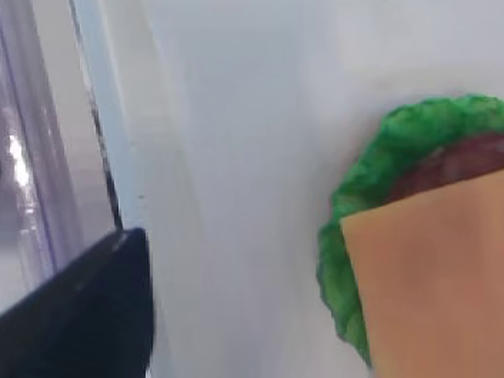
**Question:** From the tips of the fingers, how far is it to the thin pale-orange cheese slice @ (441, 256)?
**Answer:** Approx. 0.133 m.

